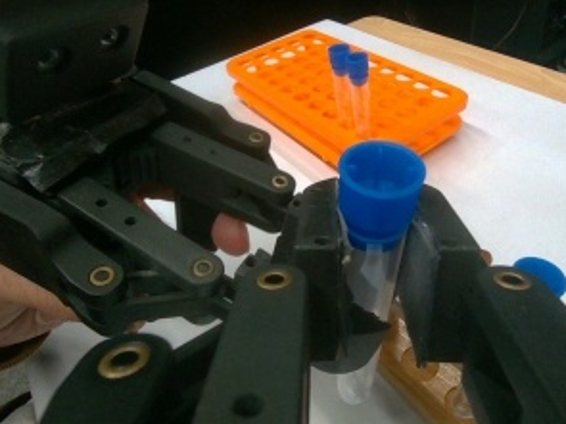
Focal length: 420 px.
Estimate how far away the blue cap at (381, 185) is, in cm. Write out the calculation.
Physical size ≈ 1.9 cm
Edges: (381, 141), (381, 248)
Size in the image = 248 − 141 = 107 px
Depth = focal length × physical size / size in the image = 420 × 1.9 / 107 = 7.5 cm
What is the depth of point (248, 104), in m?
0.48
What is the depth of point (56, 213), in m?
0.10
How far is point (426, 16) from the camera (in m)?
1.55
